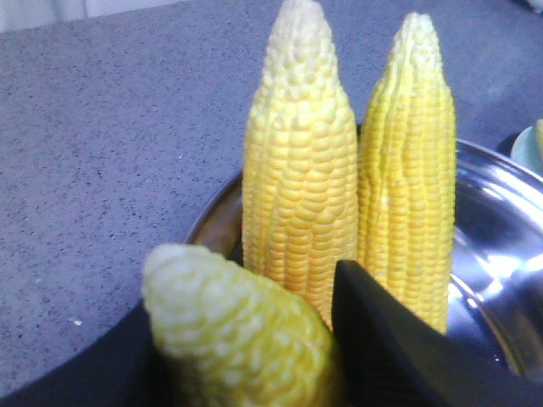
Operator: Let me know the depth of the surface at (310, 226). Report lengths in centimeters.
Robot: 15.5 cm
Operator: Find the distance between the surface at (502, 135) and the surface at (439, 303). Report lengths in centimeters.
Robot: 32.6 cm
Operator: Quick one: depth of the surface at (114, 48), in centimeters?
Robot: 41.7 cm
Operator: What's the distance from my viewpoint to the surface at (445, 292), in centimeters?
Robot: 20.6 cm
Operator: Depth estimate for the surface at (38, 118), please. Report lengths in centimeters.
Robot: 35.3 cm
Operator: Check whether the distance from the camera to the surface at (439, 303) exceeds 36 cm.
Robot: No
